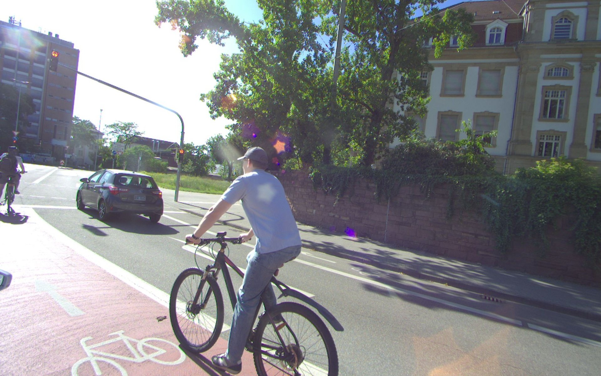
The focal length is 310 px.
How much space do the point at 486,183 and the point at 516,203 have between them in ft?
3.04

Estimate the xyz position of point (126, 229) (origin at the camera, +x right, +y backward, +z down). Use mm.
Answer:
(-4752, -8377, 873)

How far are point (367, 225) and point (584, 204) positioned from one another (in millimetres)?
6164

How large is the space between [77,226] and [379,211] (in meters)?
9.30

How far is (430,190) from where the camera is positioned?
10.2m

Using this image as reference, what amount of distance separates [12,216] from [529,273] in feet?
45.6

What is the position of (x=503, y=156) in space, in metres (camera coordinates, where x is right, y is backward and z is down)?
(17.80, -27.24, -3.42)

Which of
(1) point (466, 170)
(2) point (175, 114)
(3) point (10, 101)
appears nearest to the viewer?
(1) point (466, 170)

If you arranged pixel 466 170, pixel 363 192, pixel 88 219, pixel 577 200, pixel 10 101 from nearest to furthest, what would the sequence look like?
pixel 577 200, pixel 88 219, pixel 466 170, pixel 363 192, pixel 10 101

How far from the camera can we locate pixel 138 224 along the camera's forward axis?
31.2 feet

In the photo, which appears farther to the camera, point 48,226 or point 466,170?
point 466,170

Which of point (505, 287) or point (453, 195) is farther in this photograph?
point (453, 195)

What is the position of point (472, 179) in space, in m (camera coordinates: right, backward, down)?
(5.21, -9.44, -0.51)

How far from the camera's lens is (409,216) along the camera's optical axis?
10.6 metres

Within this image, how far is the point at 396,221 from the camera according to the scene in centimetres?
1097

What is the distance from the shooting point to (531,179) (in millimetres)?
8672

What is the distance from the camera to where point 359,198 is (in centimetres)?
1212

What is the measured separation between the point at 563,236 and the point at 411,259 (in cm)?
392

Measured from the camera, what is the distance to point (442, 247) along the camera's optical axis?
994cm

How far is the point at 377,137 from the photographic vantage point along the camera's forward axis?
1721 centimetres

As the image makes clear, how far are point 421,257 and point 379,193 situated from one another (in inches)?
113

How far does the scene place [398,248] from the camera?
10386 mm

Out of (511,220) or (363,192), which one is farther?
(363,192)
